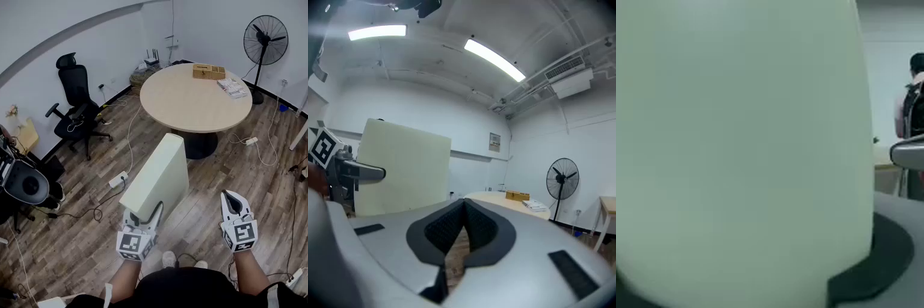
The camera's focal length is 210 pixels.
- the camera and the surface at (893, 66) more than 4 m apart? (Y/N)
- N.
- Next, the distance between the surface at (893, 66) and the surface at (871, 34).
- ~0.52 m.
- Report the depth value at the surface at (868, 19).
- ~2.44 m.
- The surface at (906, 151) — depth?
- ~0.25 m.
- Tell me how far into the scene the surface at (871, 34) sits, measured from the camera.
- ~2.48 m.
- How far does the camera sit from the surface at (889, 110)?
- ~2.66 m.
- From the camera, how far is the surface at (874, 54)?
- ~2.53 m.
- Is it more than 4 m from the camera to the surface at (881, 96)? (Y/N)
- N.
